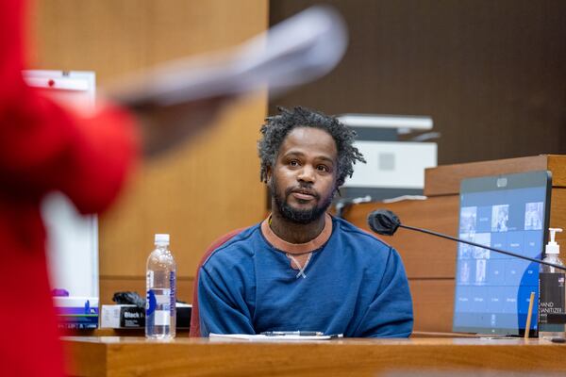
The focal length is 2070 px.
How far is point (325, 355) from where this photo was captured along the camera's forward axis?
11.4 feet

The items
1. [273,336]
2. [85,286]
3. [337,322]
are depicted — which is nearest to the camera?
[273,336]

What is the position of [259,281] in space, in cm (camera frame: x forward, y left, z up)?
(498, 6, -22)

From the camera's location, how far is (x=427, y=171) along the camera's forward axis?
6.59 m

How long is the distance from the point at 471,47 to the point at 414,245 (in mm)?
5079

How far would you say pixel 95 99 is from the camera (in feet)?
4.04

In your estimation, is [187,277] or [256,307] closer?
[256,307]

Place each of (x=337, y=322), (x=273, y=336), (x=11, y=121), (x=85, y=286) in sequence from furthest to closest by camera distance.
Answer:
(x=85, y=286) → (x=337, y=322) → (x=273, y=336) → (x=11, y=121)

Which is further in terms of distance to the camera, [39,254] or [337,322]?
[337,322]

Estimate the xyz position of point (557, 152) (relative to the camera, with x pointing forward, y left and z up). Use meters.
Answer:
(11.93, -1.58, 0.21)

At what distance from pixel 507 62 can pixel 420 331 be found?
5436mm

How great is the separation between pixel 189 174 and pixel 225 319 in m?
5.15

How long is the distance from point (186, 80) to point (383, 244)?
4139 mm

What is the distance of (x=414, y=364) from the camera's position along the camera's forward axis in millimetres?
3605

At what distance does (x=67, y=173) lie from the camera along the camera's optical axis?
114cm

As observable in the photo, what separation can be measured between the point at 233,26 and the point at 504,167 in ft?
14.5

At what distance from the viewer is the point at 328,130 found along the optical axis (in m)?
5.43

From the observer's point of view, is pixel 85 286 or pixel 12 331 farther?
pixel 85 286

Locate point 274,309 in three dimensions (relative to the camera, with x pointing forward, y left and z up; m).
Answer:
(4.89, 0.02, -0.29)

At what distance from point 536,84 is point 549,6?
0.48 m

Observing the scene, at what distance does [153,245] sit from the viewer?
9.69 m

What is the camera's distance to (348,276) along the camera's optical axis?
5.08 meters

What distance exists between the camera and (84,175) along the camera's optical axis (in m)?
1.15
